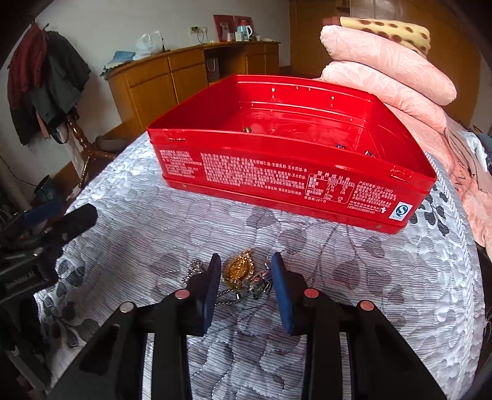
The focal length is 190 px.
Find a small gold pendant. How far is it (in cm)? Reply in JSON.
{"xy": [240, 270], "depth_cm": 12.4}
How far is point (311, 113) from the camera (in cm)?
28.4
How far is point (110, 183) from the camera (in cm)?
20.6
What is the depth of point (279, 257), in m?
0.113
